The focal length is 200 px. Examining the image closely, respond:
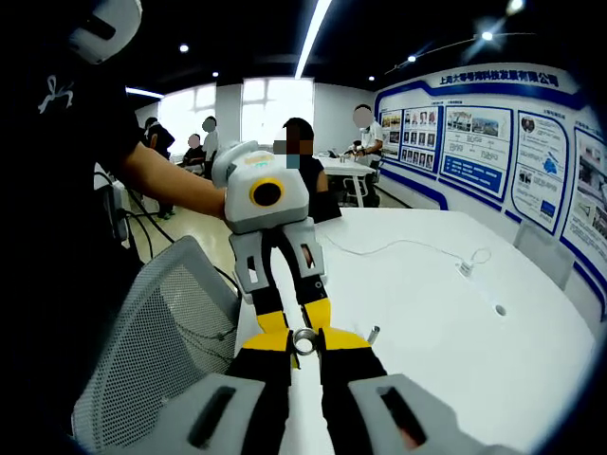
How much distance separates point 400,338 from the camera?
0.951 feet

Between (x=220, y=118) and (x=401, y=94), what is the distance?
4004 millimetres

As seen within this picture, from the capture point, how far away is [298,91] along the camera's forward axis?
3.779 m

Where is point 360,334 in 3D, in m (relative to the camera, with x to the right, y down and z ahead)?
(0.093, 0.170, 0.307)

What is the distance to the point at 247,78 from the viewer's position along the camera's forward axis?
3.461 m

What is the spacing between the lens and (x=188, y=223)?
8.900ft

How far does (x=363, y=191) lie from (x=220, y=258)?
196.0 centimetres

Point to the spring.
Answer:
(303,339)

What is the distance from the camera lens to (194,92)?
11.171 ft

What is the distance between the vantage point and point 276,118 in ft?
13.204

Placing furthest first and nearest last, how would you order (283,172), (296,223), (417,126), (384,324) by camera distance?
(417,126) → (384,324) → (296,223) → (283,172)

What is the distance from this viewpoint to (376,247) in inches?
22.51

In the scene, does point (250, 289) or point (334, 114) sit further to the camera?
point (334, 114)

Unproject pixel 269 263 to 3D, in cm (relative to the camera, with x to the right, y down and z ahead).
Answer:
(-3.6, 2.7, 19.0)

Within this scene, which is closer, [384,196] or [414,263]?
[414,263]

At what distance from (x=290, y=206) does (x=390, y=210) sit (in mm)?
814

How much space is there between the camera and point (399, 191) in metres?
3.609

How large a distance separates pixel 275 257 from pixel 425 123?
335.5 cm
